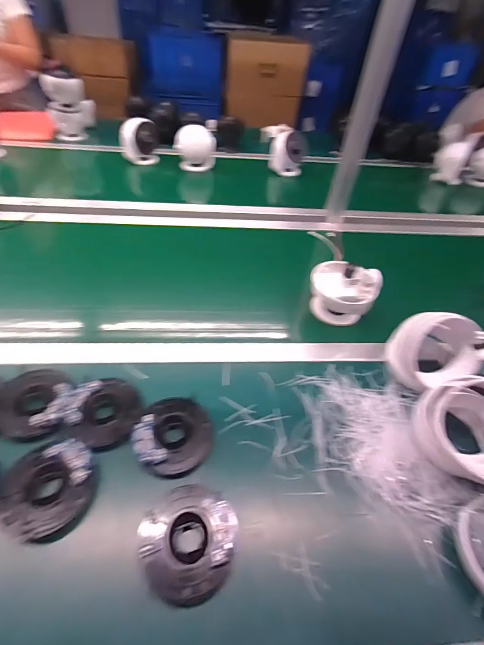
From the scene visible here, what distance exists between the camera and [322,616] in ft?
1.174

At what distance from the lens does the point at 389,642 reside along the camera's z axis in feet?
1.147

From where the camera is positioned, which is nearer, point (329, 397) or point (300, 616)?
point (300, 616)

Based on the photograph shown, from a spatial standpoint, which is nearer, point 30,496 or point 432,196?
point 30,496

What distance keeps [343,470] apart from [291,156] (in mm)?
1016

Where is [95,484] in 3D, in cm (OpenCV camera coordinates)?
(-17.8, 19.3, 41.0)

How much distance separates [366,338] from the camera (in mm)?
1291

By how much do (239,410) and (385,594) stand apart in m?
0.260

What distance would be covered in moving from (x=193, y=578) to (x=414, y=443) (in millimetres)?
340

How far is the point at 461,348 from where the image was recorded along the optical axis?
0.550 m

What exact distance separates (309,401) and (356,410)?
7.4cm

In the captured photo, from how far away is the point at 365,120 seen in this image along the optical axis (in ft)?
2.407

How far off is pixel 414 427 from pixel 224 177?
3.539 feet

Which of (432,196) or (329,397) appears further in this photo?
(432,196)

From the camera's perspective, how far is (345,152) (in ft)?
2.689

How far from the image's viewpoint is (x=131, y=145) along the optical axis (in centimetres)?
106.0

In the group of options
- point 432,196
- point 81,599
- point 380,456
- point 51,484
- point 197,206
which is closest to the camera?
point 81,599

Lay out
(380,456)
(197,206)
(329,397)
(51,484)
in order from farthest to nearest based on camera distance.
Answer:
(197,206) > (329,397) > (380,456) > (51,484)

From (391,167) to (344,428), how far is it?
1.212 metres

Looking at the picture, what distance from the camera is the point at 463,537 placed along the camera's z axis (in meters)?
0.400

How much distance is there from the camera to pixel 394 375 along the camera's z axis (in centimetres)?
55.9

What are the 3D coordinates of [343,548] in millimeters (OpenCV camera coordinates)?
(118, 258, 398)

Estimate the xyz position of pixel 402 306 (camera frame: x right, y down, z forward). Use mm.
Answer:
(563, -65, 1146)
